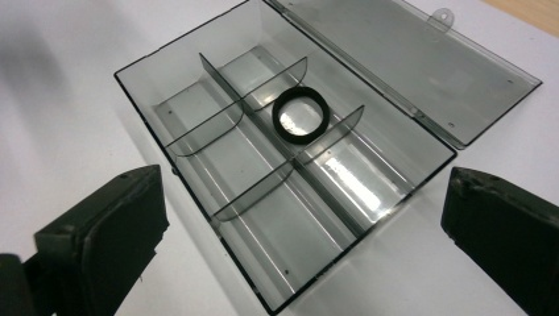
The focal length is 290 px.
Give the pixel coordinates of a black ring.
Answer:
[301, 116]

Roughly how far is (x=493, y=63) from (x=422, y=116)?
0.124m

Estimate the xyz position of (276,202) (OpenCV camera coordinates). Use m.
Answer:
(-0.002, 0.030, 0.191)

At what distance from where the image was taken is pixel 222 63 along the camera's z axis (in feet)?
0.815

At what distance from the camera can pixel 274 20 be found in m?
0.220

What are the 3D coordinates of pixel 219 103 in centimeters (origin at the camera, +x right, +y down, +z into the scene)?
(-4.8, -4.4, 23.2)

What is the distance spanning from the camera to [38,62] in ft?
0.895

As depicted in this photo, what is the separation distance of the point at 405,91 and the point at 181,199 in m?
0.186

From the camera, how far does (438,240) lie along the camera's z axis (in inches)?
6.76

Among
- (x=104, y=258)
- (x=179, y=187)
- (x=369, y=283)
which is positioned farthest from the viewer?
(x=179, y=187)

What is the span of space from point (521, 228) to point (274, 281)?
0.434 feet

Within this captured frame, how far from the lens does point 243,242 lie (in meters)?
0.181

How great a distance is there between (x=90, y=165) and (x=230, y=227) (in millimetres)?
122

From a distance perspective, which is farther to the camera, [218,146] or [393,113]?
[218,146]

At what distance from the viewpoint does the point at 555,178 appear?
7.17 inches

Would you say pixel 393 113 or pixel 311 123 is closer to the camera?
pixel 393 113

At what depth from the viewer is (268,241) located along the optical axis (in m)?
0.180

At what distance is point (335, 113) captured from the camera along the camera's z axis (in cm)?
21.6
